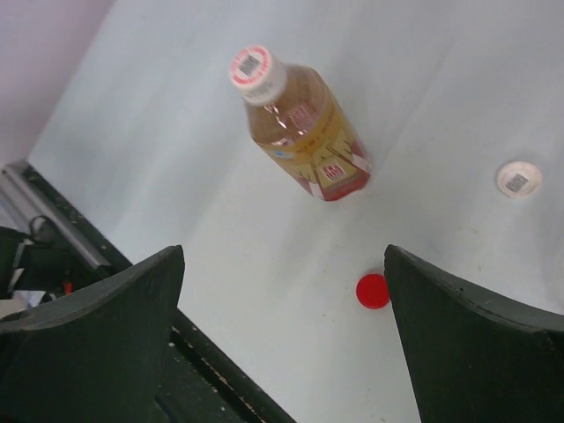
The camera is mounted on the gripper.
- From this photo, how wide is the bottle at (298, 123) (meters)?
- 0.061 meters
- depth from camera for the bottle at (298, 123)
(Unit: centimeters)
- 22.5 centimeters
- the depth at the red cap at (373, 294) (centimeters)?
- 31.3 centimeters
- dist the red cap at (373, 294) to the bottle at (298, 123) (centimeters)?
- 17.4 centimeters
